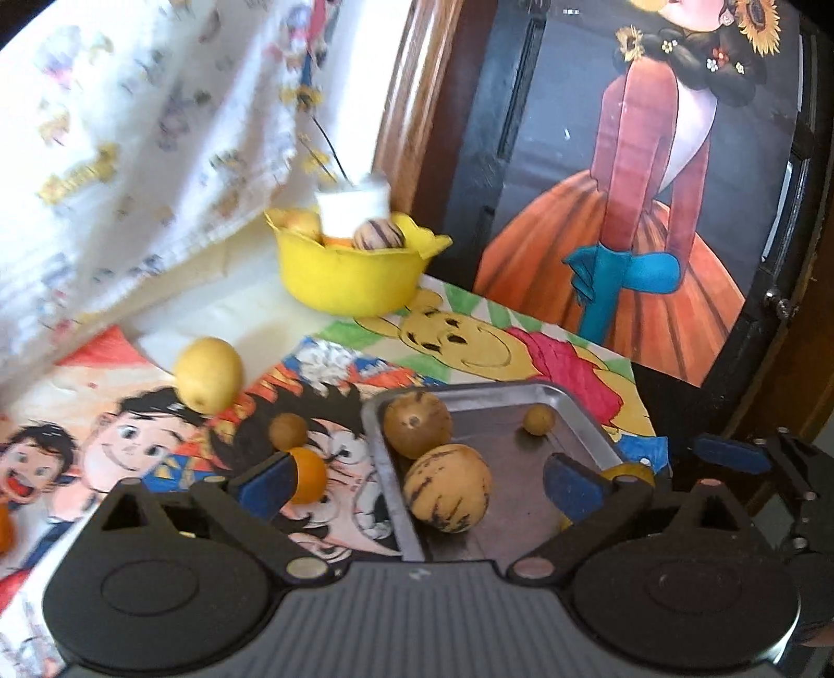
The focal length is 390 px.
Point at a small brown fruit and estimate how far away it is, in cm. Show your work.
Pixel: (538, 420)
Opposite edges: (535, 436), (543, 405)
Span in pixels = √((543 - 535)² + (436 - 405)²) = 32 px
Real span ≈ 2.8 cm
Distance from the camera = focal length · real span / span in pixels = 390 · 2.8 / 32 = 34.1 cm
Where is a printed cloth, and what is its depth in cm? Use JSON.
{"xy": [131, 157], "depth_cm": 19.7}
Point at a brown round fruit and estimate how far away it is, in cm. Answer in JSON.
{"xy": [417, 423], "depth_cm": 26.4}
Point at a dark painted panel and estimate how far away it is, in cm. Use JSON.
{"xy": [652, 183], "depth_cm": 59.7}
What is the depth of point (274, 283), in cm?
47.0
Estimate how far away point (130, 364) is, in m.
0.28
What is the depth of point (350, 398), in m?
0.32
